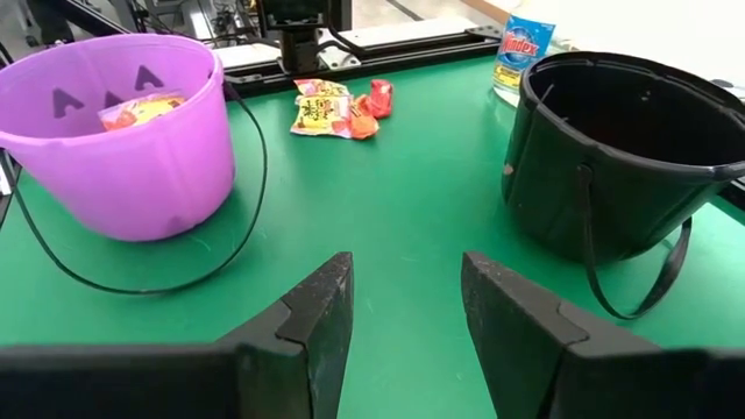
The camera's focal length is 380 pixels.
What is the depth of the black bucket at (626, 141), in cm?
34.9
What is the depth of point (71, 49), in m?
0.34
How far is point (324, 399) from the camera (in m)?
0.07
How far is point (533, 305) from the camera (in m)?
0.07
